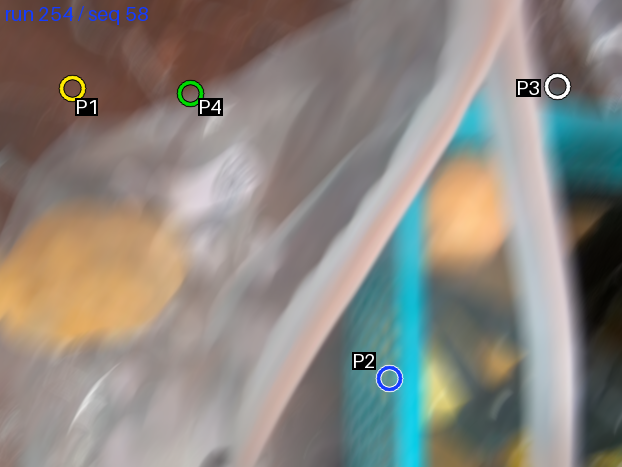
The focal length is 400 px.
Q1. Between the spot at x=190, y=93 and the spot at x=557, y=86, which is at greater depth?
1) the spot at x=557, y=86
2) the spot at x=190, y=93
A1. 1

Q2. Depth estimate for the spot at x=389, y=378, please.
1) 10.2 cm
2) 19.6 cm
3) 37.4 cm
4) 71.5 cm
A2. 2

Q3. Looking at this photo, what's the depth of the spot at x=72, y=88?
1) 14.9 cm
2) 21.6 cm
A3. 2

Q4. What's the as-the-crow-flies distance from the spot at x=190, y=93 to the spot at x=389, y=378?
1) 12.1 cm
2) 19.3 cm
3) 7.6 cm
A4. 2

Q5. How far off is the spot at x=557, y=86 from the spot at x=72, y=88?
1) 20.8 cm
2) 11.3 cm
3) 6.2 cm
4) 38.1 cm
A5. 4

